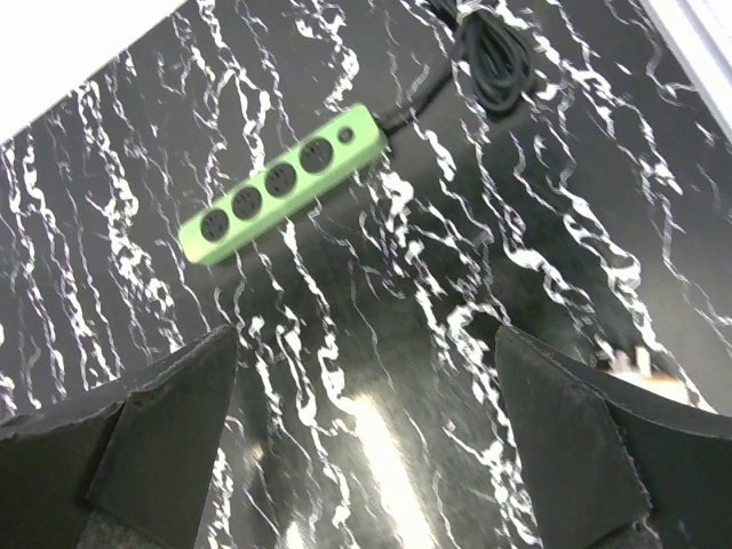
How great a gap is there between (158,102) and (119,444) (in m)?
0.585

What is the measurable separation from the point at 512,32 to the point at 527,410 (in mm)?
387

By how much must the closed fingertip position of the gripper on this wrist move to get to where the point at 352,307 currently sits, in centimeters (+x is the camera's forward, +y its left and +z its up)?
(30.1, 1.6, -0.8)

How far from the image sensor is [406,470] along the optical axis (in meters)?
0.420

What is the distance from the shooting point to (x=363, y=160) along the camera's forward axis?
0.447 meters

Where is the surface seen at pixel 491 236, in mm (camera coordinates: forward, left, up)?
(410, -110, 39)

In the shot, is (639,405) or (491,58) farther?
(491,58)

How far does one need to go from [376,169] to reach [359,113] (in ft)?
0.185

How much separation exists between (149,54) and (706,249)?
0.650 m

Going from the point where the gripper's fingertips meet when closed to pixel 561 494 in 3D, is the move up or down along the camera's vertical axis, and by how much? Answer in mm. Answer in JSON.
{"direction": "down", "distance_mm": 29}

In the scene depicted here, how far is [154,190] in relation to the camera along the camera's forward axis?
54.9 cm

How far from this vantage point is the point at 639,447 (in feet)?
0.229

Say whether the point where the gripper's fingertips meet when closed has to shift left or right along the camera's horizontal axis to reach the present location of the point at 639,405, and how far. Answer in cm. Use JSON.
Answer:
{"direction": "right", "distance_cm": 5.1}

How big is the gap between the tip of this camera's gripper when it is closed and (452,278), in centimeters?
28.1

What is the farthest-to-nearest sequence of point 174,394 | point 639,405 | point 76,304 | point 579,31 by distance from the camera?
point 76,304 → point 579,31 → point 174,394 → point 639,405

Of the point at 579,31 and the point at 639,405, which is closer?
the point at 639,405

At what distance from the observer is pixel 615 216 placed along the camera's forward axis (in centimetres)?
37.6

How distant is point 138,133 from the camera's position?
1.854ft

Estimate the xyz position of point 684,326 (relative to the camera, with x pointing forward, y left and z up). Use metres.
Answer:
(0.354, -0.251, -0.038)

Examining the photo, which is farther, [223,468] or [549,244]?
[223,468]

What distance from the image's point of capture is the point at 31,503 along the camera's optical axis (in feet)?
0.196

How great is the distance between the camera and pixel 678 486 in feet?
0.201

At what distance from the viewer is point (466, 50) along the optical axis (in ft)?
1.392

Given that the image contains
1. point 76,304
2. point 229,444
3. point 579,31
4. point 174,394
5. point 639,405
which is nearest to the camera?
point 639,405

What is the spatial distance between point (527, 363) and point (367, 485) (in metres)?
0.363

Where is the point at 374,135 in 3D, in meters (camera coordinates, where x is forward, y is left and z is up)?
(0.424, -0.004, 0.136)

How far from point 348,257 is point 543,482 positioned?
1.181ft
